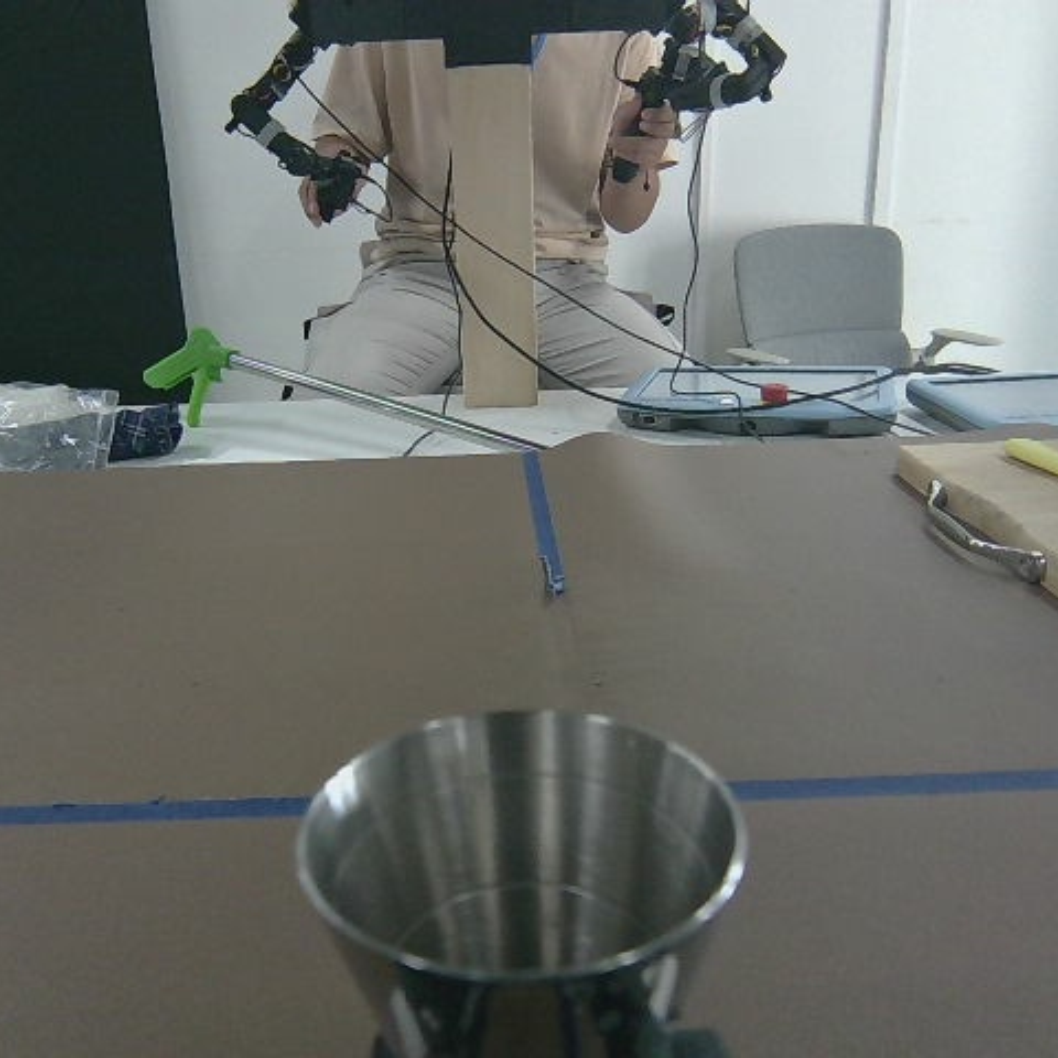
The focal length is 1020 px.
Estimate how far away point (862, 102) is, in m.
2.409
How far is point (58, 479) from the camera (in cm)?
67.7
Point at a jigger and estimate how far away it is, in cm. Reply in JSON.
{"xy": [516, 876], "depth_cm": 13.6}
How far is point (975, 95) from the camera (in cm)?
242.0
